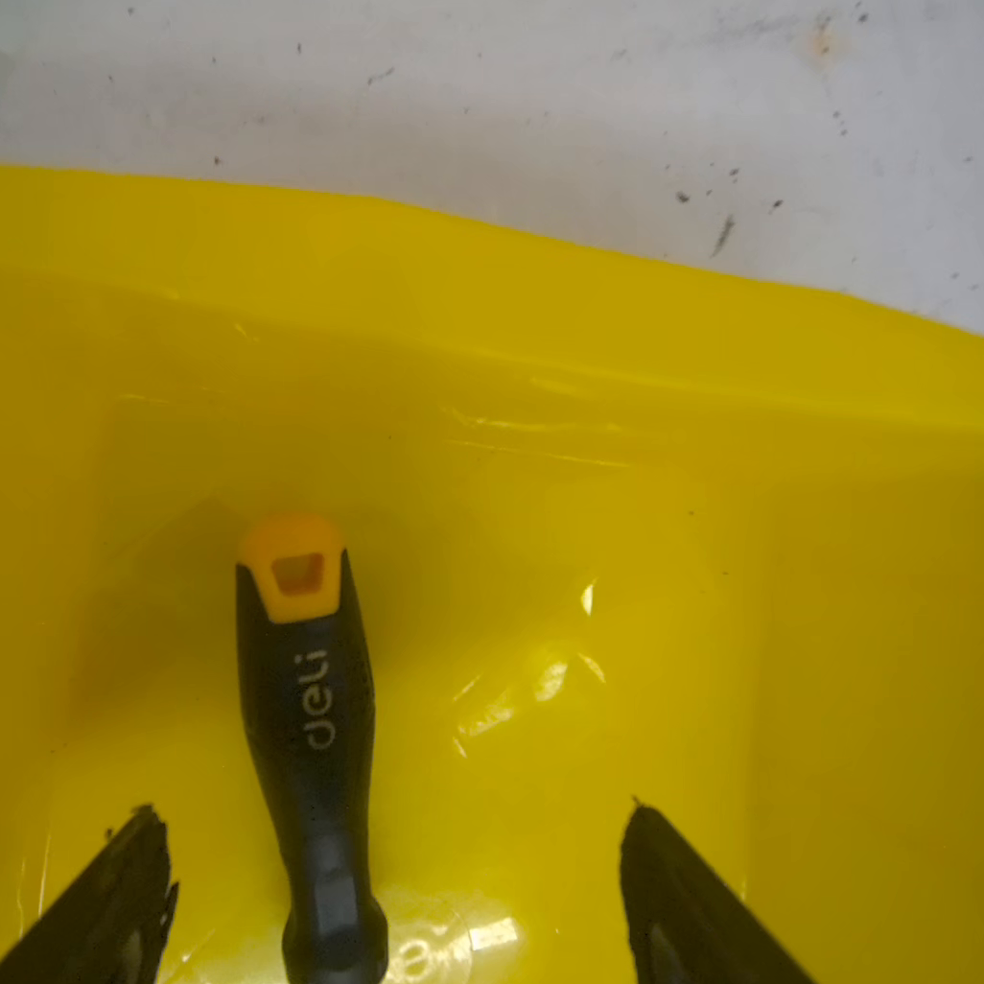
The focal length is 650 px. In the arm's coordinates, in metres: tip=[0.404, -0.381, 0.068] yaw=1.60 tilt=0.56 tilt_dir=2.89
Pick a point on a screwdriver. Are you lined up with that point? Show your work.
Screwdriver: at (303, 663)
Where the gripper would land: (375, 787)
Offset right in the image ≈ -0.014 m
Offset up in the image ≈ 0.023 m
Image right, in the arm's axes = (cos(yaw), sin(yaw)) = (cos(1.60), sin(1.60)) = (-0.029, 1.000)
Image up, in the arm's axes = (-sin(yaw), cos(yaw)) = (-1.000, -0.029)
Move = offset right × image right + offset up × image up = -0.014 × (-0.029, 1.000) + 0.023 × (-1.000, -0.029) = (-0.023, -0.015) m
New position = tip + move = (0.404, -0.381) + (-0.023, -0.015) = (0.381, -0.396) m
Length of the move = √((-0.023)² + (-0.015)²) = 0.027 m
Lined up (within 0.02 m)? 0.027 ≥ 0.02, so no
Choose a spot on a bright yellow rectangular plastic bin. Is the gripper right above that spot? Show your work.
Bright yellow rectangular plastic bin: at (763, 543)
Where the gripper would land: (375, 787)
Offset right in the image ≈ 0.095 m
Offset up in the image ≈ 0.043 m
Image right, in the arm's axes = (cos(yaw), sin(yaw)) = (cos(1.60), sin(1.60)) = (-0.029, 1.000)
Image up, in the arm's axes = (-sin(yaw), cos(yaw)) = (-1.000, -0.029)
Move = offset right × image right + offset up × image up = 0.095 × (-0.029, 1.000) + 0.043 × (-1.000, -0.029) = (-0.046, 0.094) m
New position = tip + move = (0.404, -0.381) + (-0.046, 0.094) = (0.358, -0.287) m
Length of the move = √((-0.046)² + 0.094²) = 0.105 m
Lined up (within 0.02 m)? 0.105 ≥ 0.02, so no
